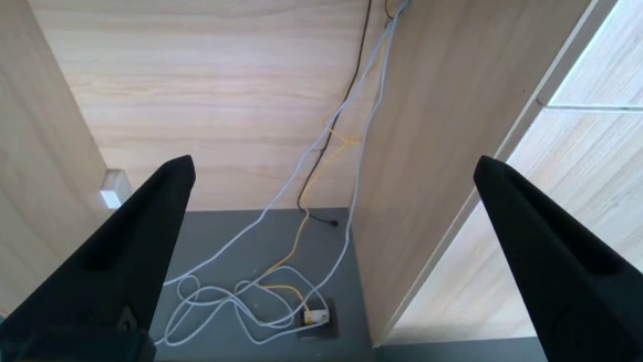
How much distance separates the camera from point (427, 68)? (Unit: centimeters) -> 64.7 centimeters.
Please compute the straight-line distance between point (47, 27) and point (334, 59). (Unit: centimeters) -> 58.6 centimeters.
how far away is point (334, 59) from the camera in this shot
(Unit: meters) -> 0.836 meters.
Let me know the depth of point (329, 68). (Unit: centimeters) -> 84.9 centimeters.
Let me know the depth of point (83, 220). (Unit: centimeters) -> 86.6 centimeters.
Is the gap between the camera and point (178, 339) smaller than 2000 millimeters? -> Yes.
